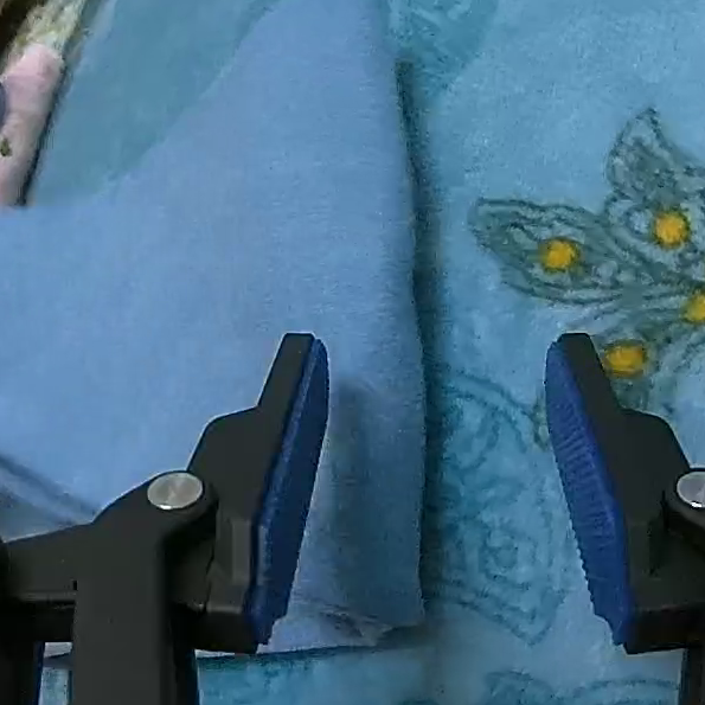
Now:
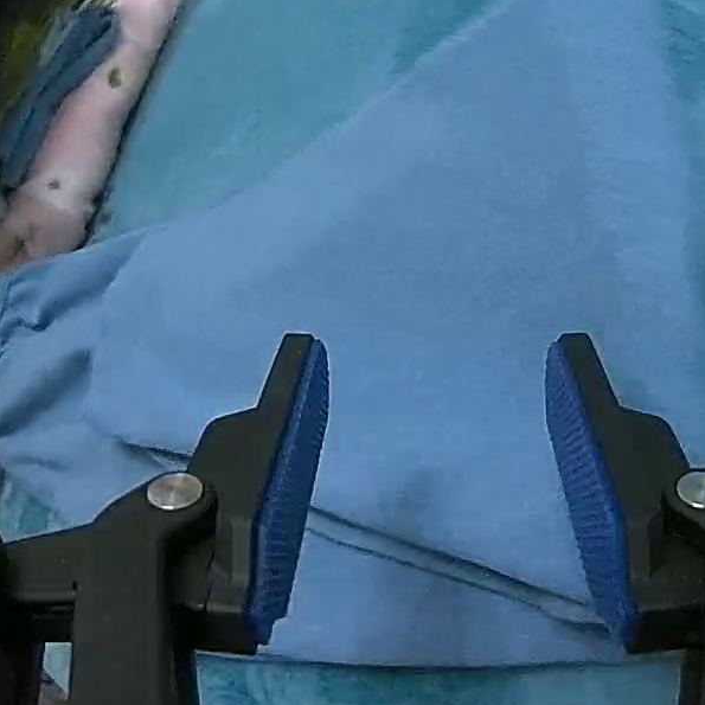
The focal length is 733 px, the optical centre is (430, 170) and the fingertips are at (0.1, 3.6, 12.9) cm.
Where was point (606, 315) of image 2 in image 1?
[326, 324]
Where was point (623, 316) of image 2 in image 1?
[340, 323]
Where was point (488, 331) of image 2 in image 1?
[235, 347]
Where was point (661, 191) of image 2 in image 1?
[375, 201]
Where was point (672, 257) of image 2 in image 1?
[384, 263]
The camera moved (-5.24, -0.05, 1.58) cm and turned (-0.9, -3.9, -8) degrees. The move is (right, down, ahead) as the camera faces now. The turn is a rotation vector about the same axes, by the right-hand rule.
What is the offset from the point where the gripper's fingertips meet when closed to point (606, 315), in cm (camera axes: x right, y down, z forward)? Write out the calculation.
Same point in image 1: (326, 324)
Lens distortion: small
Without the rotation = (326, 324) rotated by (0.9, 3.9, 8) degrees = (357, 299)
Disparity in x = 357 − 606 = -249 px
Pixels from centre = 357 − 430 = -73 px
Depth = (focal length × move right − pixels from centre × move ahead) ÷ disparity = (733 × (-5.24) − (-73) × 1.58) ÷ (-249) = (-3840.92 − (-115.34)) ÷ (-249) = -3725.58 ÷ (-249) = 15.0 cm
Right of the camera = (x − centre x) × depth ÷ focal length = (606 − 430) × 15.0 ÷ 733 = 3.6 cm
Down from the camera = (y − centre y) × depth ÷ focal length = (315 − 170) × 15.0 ÷ 733 = 3.0 cm
Offset = (right, down, depth) − fingertips = (3.6, 3.0, 15.0) − (0.1, 3.6, 12.9) = (3.5, -0.6, 2.1) cm
Between the fingers? no
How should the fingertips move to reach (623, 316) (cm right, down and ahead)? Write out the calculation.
Same point in image 1: (340, 323)
Lens distortion: small
Without the rotation = (340, 323) rotated by (0.9, 3.9, 8) degrees = (371, 300)
Disparity in x = 371 − 623 = -252 px
Pixels from centre = 371 − 430 = -59 px
Depth = (focal length × move right − pixels from centre × move ahead) ÷ disparity = (733 × (-5.24) − (-59) × 1.58) ÷ (-252) = (-3840.92 − (-93.22)) ÷ (-252) = -3747.7 ÷ (-252) = 14.9 cm
Right of the camera ≈ 4.1 cm
Down from the camera ≈ 3.1 cm
Offset = (right, down, depth) − fingertips = (4.1, 3.1, 14.9) − (0.1, 3.6, 12.9) = (4.0, -0.5, 2.0) cm
Between the fingers? no
